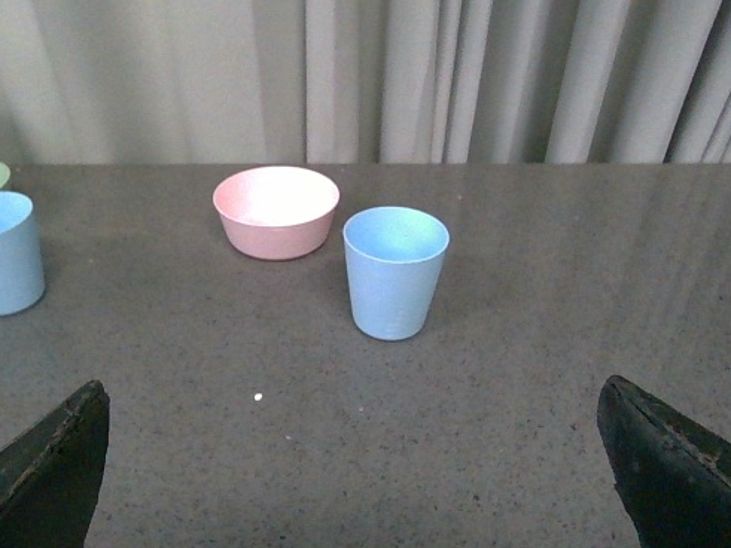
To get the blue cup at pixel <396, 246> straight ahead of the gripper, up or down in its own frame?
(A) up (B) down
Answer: (B)
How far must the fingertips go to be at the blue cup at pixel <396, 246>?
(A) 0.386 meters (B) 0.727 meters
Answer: (A)
